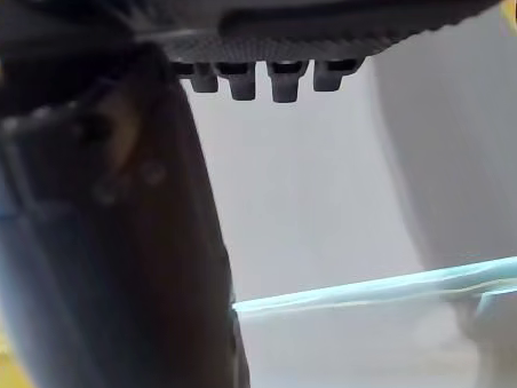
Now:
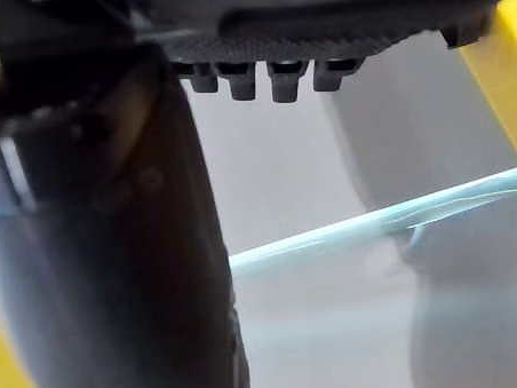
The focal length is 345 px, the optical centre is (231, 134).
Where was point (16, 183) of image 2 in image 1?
on the gripper
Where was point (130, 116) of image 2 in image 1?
on the gripper
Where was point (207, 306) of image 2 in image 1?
on the gripper
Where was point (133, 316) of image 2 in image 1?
on the gripper
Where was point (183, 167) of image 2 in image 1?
on the gripper
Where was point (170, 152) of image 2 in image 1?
on the gripper
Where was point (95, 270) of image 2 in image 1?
on the gripper
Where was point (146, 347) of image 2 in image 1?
on the gripper
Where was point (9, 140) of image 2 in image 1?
on the gripper
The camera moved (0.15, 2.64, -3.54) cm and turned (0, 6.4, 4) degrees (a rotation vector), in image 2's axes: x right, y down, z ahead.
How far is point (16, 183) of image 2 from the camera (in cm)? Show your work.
Same point in image 1: it moves with the camera, so can't triangulate
Depth ≈ 6.0 cm
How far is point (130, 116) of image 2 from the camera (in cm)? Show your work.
Same point in image 1: it moves with the camera, so can't triangulate
Depth ≈ 6.1 cm
